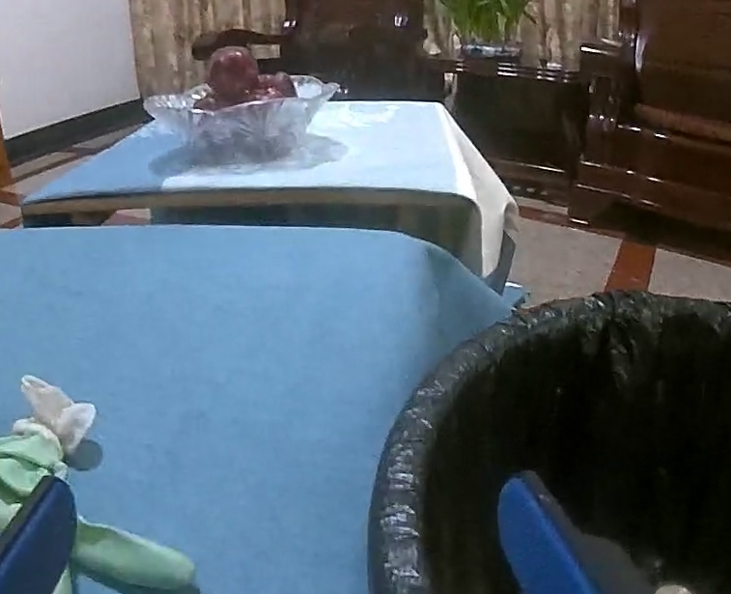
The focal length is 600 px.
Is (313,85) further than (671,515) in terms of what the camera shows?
Yes

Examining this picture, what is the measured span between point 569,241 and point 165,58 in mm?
3033

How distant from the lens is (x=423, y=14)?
2598 mm

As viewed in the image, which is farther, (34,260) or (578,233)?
(578,233)

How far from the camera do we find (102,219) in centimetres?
68.1

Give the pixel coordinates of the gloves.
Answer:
(17, 490)

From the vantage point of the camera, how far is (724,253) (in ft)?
5.716

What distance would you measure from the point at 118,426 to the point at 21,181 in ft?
10.010

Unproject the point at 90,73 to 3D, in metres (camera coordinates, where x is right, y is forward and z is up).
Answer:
(-1.793, 3.461, 1.519)

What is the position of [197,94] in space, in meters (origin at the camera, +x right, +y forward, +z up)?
(-0.246, 0.833, 0.308)

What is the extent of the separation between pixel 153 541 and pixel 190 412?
0.303 ft

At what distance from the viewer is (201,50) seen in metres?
2.409

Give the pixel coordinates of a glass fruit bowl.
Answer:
(239, 113)

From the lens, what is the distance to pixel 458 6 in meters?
2.020

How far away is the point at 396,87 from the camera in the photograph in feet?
7.953

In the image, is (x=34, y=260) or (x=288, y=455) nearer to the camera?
(x=288, y=455)

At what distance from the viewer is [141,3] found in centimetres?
350.3

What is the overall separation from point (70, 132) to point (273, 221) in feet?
11.214

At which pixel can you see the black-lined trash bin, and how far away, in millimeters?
(674,528), 365 millimeters

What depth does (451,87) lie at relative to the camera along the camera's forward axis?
2.393 meters
